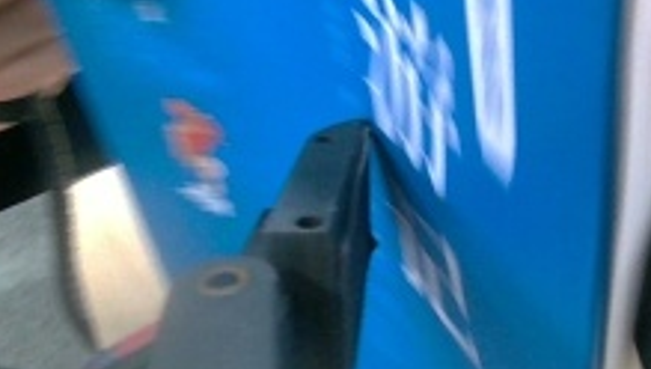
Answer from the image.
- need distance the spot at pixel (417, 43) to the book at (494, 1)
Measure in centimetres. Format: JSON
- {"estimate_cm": 1.8}
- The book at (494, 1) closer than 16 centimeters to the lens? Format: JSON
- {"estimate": true}
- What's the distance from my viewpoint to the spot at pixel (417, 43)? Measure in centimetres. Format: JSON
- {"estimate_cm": 9.4}
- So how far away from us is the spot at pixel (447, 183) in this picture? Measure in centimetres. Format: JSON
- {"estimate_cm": 10.5}
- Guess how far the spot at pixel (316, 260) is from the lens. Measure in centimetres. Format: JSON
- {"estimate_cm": 7.6}
